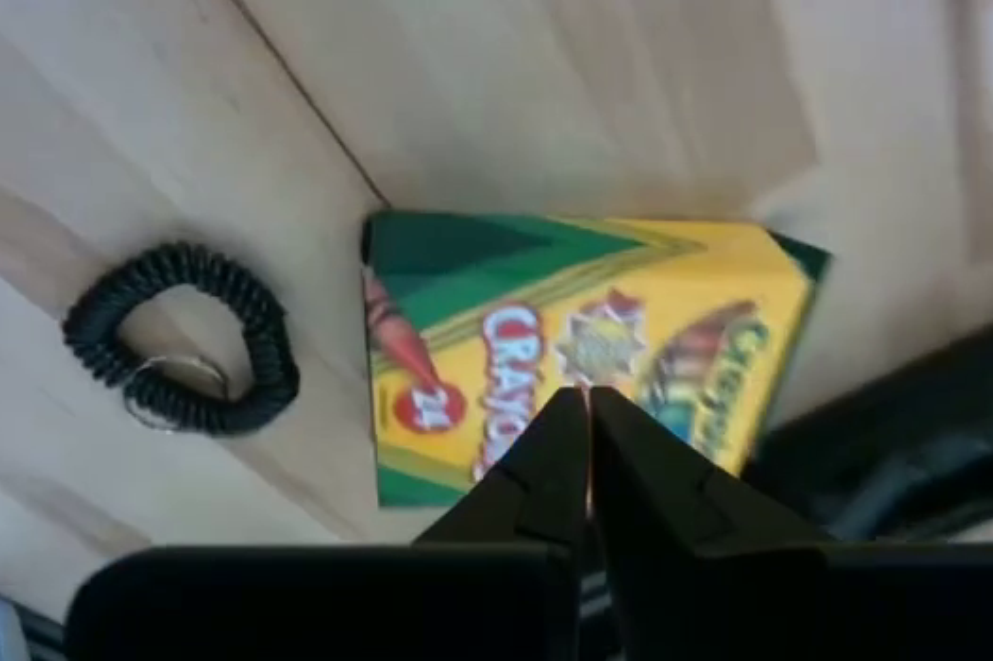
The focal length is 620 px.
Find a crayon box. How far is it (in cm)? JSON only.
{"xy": [525, 305], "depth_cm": 13.4}
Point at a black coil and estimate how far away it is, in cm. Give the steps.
Pixel: (172, 265)
Edges: (116, 268), (269, 422)
Span in the image = sqrt((269 - 116)^2 + (422 - 268)^2) = 217 px
True span: about 5.2 cm
Depth = focal length * true span / span in the image = 620 * 5.2 / 217 = 14.9 cm
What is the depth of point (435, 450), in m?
0.154
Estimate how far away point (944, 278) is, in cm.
17.9
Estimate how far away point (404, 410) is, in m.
0.146
